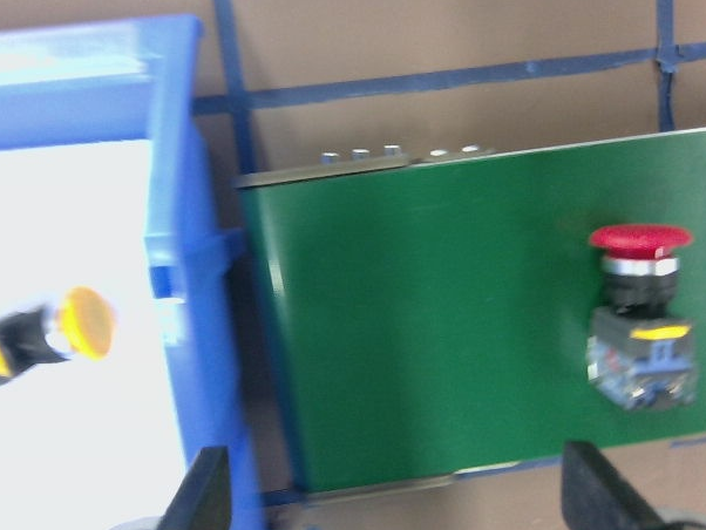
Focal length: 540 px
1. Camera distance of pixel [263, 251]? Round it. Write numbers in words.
twenty-five centimetres
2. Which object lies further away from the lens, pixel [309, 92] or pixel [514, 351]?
pixel [309, 92]
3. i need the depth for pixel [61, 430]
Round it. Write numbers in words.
twenty-nine centimetres
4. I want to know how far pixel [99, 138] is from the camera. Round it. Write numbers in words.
twenty-seven centimetres
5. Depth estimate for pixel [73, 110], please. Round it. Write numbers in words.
twenty-five centimetres
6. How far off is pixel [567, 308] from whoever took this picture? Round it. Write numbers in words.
twenty-six centimetres
